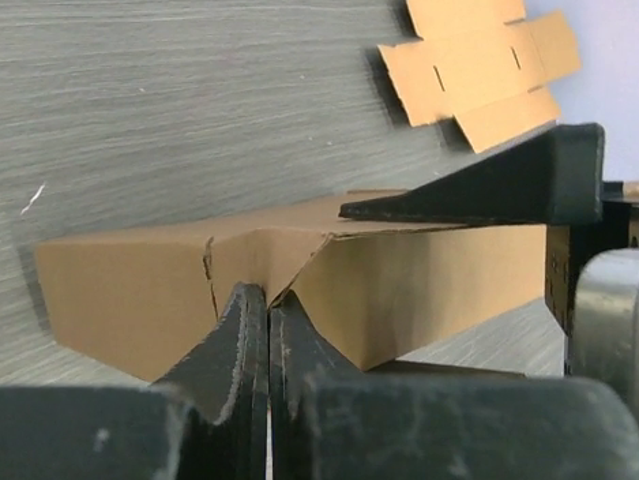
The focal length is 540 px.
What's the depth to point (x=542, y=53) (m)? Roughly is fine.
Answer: Around 0.74 m
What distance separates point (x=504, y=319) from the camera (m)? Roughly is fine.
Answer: Around 0.60 m
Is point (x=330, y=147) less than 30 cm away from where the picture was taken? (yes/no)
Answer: No
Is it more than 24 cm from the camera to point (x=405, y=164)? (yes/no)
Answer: Yes
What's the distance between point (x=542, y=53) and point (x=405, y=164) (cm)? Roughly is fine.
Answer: Around 35 cm
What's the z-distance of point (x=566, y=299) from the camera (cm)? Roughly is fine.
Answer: Around 17 cm
